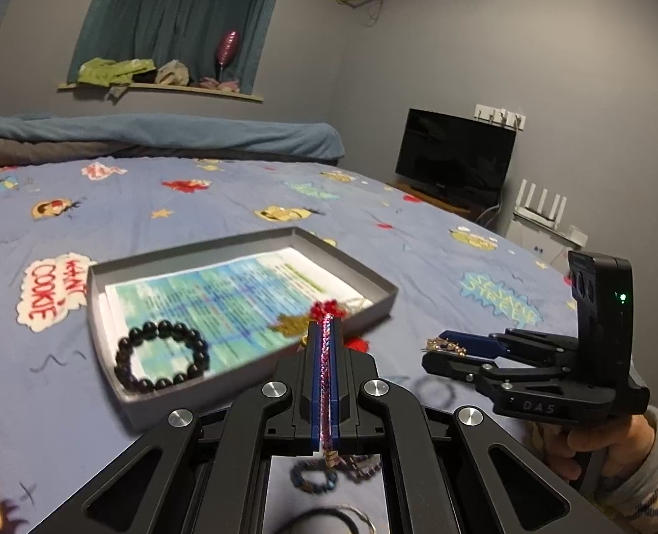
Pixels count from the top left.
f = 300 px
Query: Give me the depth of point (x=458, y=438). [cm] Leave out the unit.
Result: 6
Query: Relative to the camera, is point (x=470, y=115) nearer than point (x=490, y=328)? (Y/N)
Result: N
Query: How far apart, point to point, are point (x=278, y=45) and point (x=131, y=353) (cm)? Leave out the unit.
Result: 253
